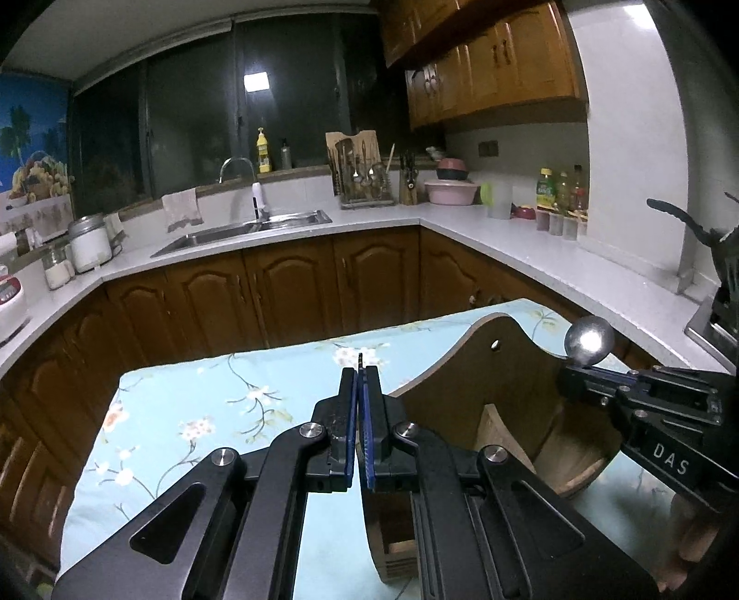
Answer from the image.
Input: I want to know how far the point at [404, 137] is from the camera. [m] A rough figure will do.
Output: 1.6
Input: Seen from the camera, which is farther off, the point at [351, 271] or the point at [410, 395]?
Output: point at [351, 271]
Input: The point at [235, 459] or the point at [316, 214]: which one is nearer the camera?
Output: point at [235, 459]
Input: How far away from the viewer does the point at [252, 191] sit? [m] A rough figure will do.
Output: 1.3
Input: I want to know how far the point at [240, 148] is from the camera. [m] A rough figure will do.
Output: 1.4
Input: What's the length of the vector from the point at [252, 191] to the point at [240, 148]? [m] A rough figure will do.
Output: 0.4
